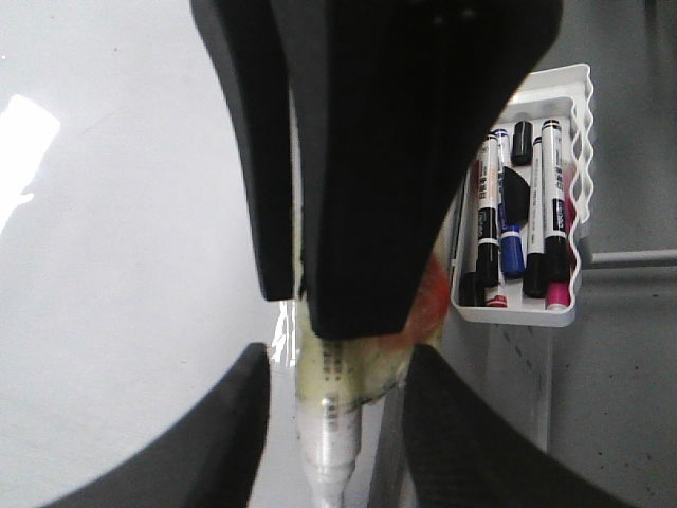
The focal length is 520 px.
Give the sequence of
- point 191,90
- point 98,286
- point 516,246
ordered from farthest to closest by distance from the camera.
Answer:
point 516,246 → point 191,90 → point 98,286

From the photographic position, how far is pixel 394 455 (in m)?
0.206

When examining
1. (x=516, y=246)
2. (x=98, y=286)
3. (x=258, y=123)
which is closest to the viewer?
(x=258, y=123)

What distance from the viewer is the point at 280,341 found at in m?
0.217

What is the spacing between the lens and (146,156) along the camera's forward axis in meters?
0.229

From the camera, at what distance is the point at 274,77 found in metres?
0.109

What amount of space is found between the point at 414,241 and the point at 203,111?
0.599 feet

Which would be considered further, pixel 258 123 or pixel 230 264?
pixel 230 264

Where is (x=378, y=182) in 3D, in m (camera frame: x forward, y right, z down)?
(0.084, 0.006, -0.008)

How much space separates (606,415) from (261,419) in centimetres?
100.0

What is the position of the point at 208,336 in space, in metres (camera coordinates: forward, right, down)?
(0.208, -0.052, 0.041)

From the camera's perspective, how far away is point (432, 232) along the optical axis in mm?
94

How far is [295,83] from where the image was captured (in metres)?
0.083

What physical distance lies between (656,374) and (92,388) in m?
1.009

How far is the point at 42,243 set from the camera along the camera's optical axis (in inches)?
7.95

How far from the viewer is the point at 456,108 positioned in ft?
0.280

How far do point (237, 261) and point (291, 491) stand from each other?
0.092m

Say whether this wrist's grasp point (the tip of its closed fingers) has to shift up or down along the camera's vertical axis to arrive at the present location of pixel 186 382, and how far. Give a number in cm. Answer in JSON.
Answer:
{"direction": "down", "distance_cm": 2.3}

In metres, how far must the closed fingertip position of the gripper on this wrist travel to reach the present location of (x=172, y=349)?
0.107

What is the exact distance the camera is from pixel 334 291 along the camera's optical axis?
9.4cm

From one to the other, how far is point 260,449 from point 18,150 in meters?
0.170

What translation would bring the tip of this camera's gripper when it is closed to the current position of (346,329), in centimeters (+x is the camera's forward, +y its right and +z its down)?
(-1.4, 0.2, -1.4)

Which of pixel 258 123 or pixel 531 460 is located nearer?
pixel 531 460

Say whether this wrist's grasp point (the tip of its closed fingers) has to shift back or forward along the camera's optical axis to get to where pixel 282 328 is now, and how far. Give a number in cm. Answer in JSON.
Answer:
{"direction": "forward", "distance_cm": 10.3}

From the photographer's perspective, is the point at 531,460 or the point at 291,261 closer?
the point at 531,460

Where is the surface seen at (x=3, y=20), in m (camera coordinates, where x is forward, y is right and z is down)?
(0.235, -0.150, -0.095)

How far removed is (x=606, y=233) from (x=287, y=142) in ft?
3.690
